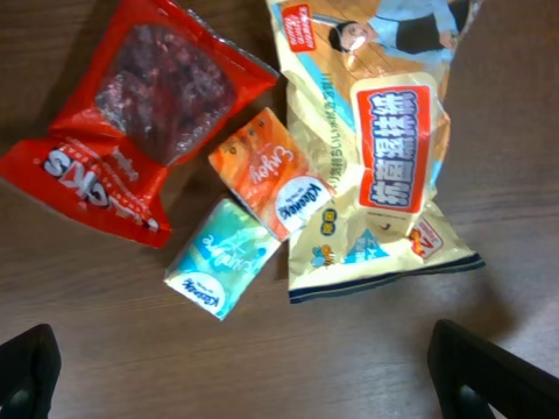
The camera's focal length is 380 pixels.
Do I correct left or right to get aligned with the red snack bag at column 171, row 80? left
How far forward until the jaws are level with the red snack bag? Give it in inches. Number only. 7
